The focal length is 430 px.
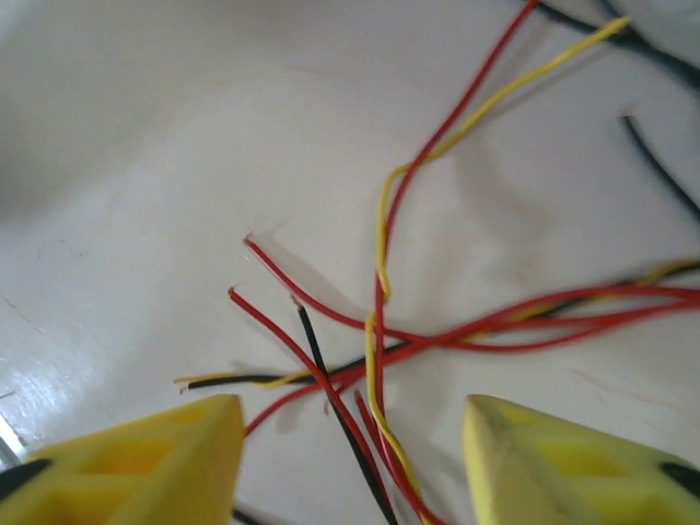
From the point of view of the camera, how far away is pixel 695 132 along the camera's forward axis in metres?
0.14

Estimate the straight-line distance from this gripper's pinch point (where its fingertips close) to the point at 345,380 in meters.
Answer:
0.09

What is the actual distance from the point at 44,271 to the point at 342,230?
0.570 ft

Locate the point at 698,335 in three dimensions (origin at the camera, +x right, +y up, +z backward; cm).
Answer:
(11.7, -2.4, -14.2)

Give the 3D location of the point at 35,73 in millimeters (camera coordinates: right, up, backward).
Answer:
(-175, 106, -239)

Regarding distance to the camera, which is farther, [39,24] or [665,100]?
[39,24]

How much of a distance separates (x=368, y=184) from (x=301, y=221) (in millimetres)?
33

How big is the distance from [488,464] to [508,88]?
0.14 metres

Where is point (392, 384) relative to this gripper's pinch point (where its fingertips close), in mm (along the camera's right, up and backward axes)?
(17, -16, -80)

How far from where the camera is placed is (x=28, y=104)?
0.24m

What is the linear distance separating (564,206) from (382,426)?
10.8 centimetres

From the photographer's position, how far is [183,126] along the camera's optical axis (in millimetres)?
208

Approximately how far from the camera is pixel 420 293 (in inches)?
6.73

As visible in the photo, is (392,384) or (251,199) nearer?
(392,384)

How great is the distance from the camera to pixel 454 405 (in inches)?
6.54

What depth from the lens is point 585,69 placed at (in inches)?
6.08

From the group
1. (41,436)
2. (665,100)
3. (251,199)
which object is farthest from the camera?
(41,436)

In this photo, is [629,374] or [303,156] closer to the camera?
[629,374]

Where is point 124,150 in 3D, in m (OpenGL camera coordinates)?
(-0.114, 0.057, -0.218)

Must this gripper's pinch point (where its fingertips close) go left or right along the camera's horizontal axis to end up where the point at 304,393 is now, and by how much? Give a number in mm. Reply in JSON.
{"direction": "left", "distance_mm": 20}

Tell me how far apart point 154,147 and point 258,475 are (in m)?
0.16

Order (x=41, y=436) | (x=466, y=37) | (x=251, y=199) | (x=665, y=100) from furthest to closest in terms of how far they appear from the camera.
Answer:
(x=41, y=436)
(x=251, y=199)
(x=466, y=37)
(x=665, y=100)

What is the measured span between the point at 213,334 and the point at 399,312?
0.290 feet

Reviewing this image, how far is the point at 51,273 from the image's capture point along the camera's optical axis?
23.2cm

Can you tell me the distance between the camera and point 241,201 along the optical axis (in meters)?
0.20

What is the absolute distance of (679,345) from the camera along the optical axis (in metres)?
0.14

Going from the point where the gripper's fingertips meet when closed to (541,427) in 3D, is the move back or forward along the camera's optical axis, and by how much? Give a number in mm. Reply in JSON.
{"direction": "back", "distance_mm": 19}
